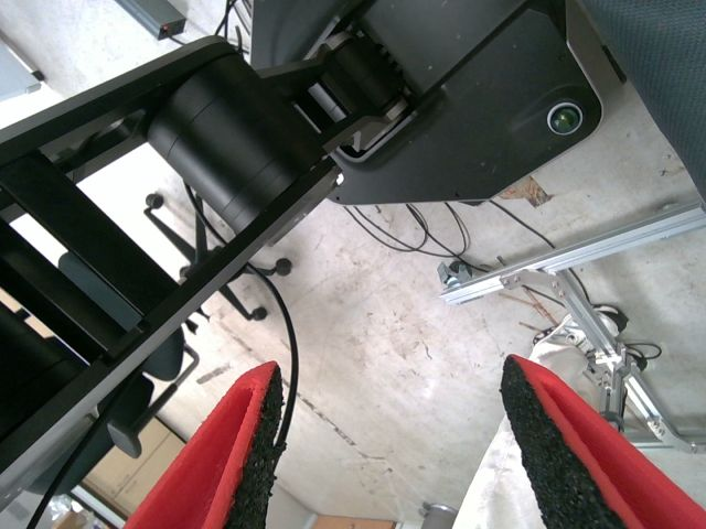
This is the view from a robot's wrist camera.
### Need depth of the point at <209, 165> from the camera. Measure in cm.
37.3 cm

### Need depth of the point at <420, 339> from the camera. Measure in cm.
163.1 cm

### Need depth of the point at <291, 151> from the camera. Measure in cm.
38.3 cm

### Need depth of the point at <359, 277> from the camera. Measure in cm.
158.1 cm

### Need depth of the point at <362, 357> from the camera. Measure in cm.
188.6 cm

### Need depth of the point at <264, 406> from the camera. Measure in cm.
8.0 cm

